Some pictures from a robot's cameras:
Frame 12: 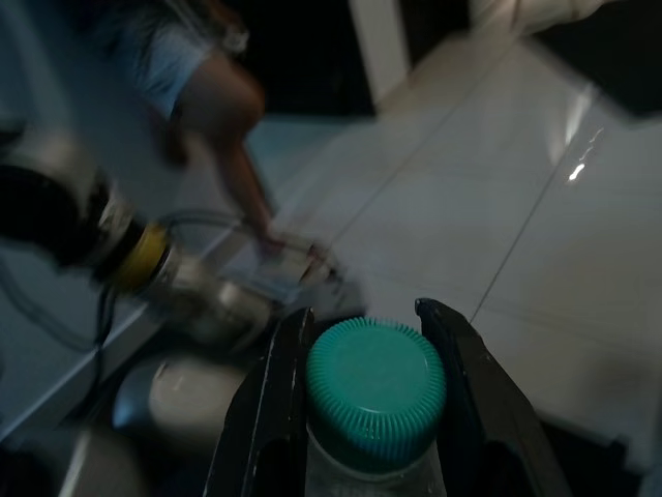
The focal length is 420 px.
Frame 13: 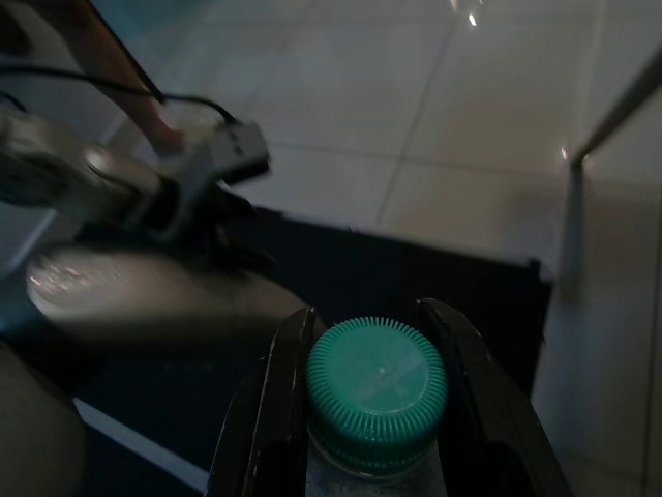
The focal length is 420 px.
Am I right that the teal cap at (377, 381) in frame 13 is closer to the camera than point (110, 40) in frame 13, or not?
Yes.

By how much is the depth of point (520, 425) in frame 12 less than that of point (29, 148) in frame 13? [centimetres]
21.1 cm.

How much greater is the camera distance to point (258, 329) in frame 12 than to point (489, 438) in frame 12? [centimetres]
33.8 cm.

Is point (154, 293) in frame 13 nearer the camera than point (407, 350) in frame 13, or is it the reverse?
Point (407, 350) in frame 13.

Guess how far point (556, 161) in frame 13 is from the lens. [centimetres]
96.9 cm.

